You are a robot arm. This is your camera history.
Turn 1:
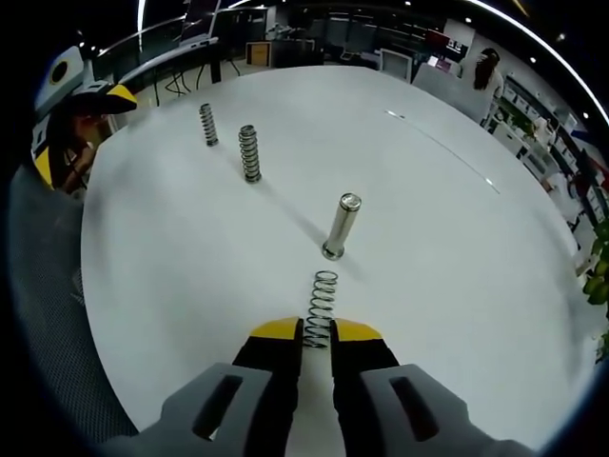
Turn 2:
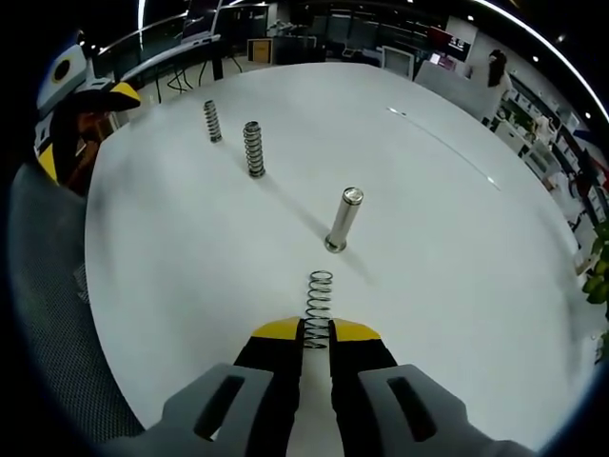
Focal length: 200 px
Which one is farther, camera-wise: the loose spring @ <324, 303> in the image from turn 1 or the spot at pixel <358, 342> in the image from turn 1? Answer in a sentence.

It would be the loose spring @ <324, 303> in the image from turn 1.

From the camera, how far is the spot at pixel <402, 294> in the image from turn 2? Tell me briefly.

Roughly 0.143 m.

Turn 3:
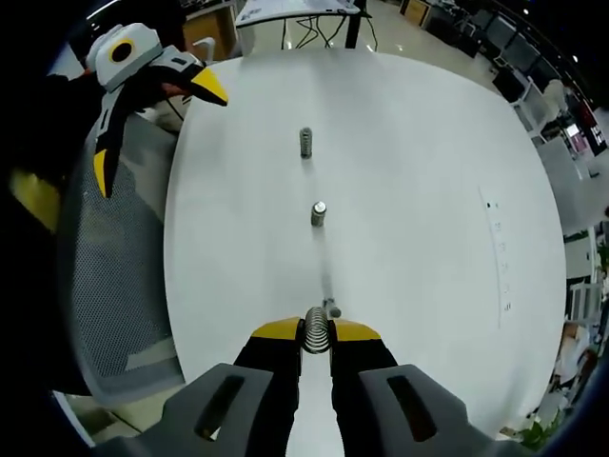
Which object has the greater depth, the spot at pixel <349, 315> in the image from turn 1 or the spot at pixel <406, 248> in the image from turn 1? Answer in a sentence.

The spot at pixel <406, 248> in the image from turn 1 lies farther out.

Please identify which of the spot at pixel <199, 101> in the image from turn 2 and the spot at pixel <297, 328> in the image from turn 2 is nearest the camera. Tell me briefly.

The spot at pixel <297, 328> in the image from turn 2.

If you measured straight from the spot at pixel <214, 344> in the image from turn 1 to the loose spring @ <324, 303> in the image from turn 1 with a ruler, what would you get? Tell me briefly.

About 0.082 m, straight-line.

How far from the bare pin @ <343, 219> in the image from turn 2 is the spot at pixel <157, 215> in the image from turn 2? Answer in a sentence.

I get 0.180 m.

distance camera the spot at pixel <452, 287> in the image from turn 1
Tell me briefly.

0.148 m, roughly.

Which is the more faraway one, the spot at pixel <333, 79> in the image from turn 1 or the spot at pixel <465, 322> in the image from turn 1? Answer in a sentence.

The spot at pixel <333, 79> in the image from turn 1 is more distant.

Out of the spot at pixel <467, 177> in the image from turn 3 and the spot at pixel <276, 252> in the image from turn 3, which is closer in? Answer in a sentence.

The nearer one is the spot at pixel <276, 252> in the image from turn 3.

